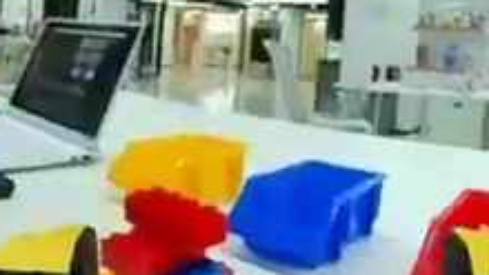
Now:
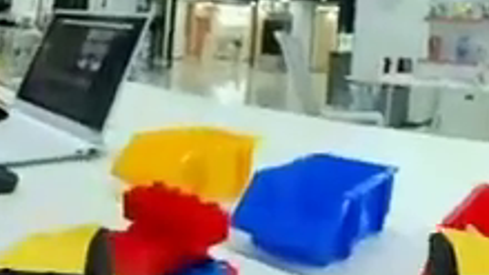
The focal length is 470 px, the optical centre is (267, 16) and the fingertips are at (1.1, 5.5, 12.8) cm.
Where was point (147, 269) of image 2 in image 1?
[148, 270]
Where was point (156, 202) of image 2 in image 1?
[157, 206]
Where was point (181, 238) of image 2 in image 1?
[180, 240]
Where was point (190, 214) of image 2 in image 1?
[189, 216]
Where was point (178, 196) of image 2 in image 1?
[178, 199]
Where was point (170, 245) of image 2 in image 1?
[169, 246]
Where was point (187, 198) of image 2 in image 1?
[187, 202]
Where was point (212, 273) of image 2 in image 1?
[211, 274]
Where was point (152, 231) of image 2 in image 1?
[152, 233]
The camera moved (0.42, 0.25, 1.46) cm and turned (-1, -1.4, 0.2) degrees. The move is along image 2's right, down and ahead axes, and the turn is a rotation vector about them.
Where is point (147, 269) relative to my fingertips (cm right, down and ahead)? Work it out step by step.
In image 1: (148, 270)
Lens distortion: noticeable, but triangulation still works here
With the camera's turn undone = (148, 270) rotated by (1, 1.4, -0.2) degrees = (162, 258)
Parallax in x = 162 − 147 = 15 px
Pixels from centre = 162 − 267 = -105 px
Depth = (focal length × move right − pixels from centre × move ahead) / parallax = (470 × 0.42 − (-105) × 1.46) / 15 = (197.4 − (-153.3)) / 15 = 350.7 / 15 = 23.4 cm
Right of the camera ≈ -6.8 cm
Down from the camera ≈ 14.6 cm
Offset = (right, down, depth) − fingertips = (-6.8, 14.6, 23.4) − (1.1, 5.5, 12.8) = (-7.9, 9.1, 10.6) cm
Between the fingers? no
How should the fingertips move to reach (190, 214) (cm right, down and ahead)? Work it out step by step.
In image 1: (189, 216)
Lens distortion: noticeable, but triangulation still works here
With the camera's turn undone = (189, 216) rotated by (1, 1.4, -0.2) degrees = (202, 206)
Parallax in x = 202 − 190 = 12 px
Pixels from centre = 202 − 267 = -65 px
Depth = (focal length × move right − pixels from centre × move ahead) / parallax = (470 × 0.42 − (-65) × 1.46) / 12 = (197.4 − (-94.9)) / 12 = 292.3 / 12 = 24.4 cm
Right of the camera ≈ -4.3 cm
Down from the camera ≈ 11.1 cm
Offset = (right, down, depth) − fingertips = (-4.3, 11.1, 24.4) − (1.1, 5.5, 12.8) = (-5.4, 5.6, 11.6) cm
Between the fingers? no
